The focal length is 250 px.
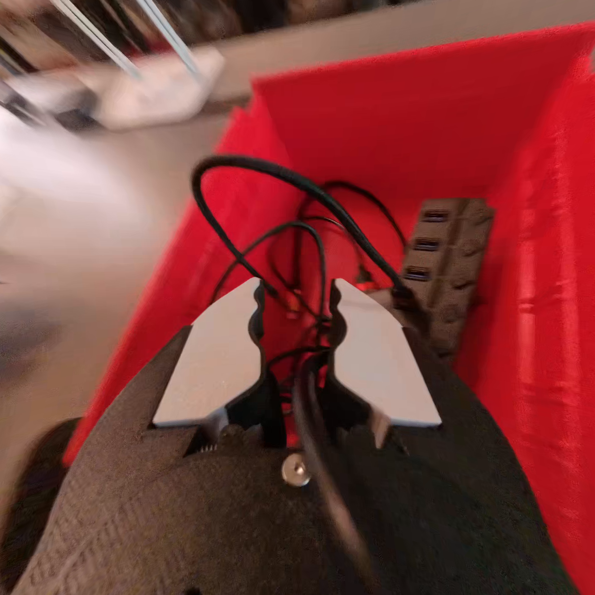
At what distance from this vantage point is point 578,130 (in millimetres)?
128

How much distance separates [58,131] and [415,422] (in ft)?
2.532

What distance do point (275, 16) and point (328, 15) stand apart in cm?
44.3

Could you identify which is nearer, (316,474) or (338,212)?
(316,474)

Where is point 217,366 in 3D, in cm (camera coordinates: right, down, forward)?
(-2.5, 2.1, 7.7)

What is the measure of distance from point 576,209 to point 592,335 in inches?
2.50

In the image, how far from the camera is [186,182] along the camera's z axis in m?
0.339

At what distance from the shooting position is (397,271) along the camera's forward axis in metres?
0.218

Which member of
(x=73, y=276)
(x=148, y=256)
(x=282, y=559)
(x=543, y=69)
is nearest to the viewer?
(x=282, y=559)

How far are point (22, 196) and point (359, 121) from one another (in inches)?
23.27

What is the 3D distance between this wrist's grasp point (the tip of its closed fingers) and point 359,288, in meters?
0.084

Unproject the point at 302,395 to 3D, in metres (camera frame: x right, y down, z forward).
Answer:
(0.002, 0.028, 0.072)

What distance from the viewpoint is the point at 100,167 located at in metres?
0.412

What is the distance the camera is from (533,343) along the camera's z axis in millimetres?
128

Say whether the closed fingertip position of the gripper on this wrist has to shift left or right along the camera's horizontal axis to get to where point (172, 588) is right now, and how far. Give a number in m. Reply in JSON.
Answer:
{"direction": "left", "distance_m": 0.018}

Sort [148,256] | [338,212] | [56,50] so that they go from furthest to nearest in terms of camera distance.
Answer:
[56,50] > [148,256] > [338,212]

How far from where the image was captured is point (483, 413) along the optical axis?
0.213 feet

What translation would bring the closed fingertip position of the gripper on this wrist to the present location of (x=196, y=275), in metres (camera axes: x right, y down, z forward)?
(-0.069, -0.007, 0.027)

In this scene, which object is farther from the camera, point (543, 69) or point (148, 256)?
point (148, 256)

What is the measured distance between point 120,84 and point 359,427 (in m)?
0.747

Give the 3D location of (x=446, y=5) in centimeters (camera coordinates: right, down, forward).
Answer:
(19.6, -38.4, 32.8)

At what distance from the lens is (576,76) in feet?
0.450

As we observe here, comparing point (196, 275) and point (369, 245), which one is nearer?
point (369, 245)

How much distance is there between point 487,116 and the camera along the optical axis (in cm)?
17.6

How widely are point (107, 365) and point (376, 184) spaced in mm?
332

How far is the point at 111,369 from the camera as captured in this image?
131 millimetres

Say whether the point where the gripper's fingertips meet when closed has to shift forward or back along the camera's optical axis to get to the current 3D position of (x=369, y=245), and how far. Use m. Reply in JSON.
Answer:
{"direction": "back", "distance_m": 0.033}
